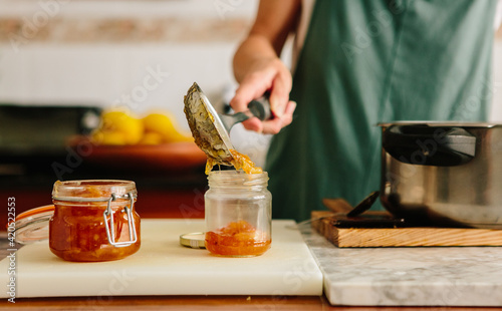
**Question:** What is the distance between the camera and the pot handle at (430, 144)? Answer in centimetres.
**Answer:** Close to 77.5 centimetres.

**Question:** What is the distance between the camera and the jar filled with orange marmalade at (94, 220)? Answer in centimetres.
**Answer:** Close to 72.3 centimetres.

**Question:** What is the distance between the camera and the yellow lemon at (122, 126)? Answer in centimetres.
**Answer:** Close to 155.2 centimetres.

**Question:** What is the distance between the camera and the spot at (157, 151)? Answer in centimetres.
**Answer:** Close to 147.0 centimetres.

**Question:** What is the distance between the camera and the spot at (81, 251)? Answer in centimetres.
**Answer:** Close to 72.0 centimetres.

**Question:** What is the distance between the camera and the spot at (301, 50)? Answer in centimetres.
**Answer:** Close to 113.8 centimetres.

